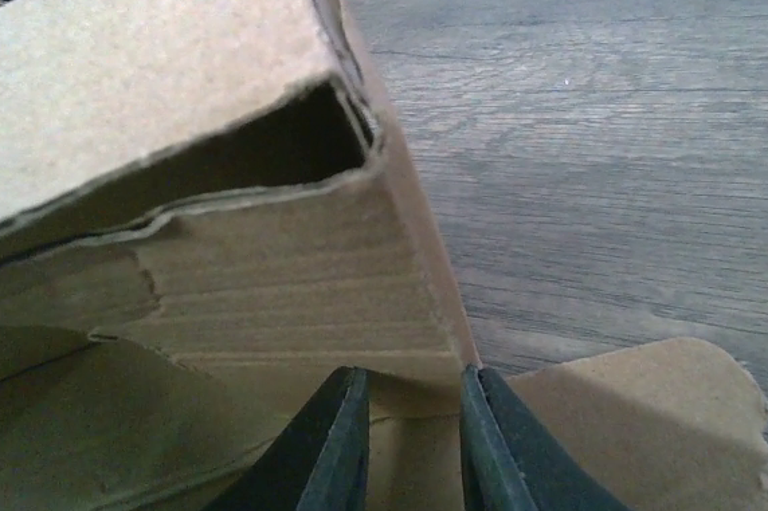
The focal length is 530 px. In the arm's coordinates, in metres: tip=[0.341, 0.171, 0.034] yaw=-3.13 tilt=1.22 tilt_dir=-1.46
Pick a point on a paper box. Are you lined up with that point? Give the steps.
Paper box: at (208, 236)
Where the gripper would land if it went straight down: (412, 399)
Error right in the image ~ -0.009 m
Error up in the image ~ -0.006 m (as if seen from straight overhead; perspective puts the point's pixel above the landing spot)
Image right, in the arm's axes = (cos(yaw), sin(yaw)) = (cos(-3.13), sin(-3.13)) = (-1.000, -0.012)
Image up, in the arm's axes = (-sin(yaw), cos(yaw)) = (0.012, -1.000)
Move = error right * image right + error up * image up = -0.009 * (-1.000, -0.012) + (-0.006) * (0.012, -1.000) = (0.009, 0.006) m
Goal = tip + move = (0.341, 0.171) + (0.009, 0.006) = (0.350, 0.177) m
Distance to move = sqrt(0.009**2 + 0.006**2) = 0.011 m
Lined up (within 0.02 m)? 0.011 < 0.02, so yes
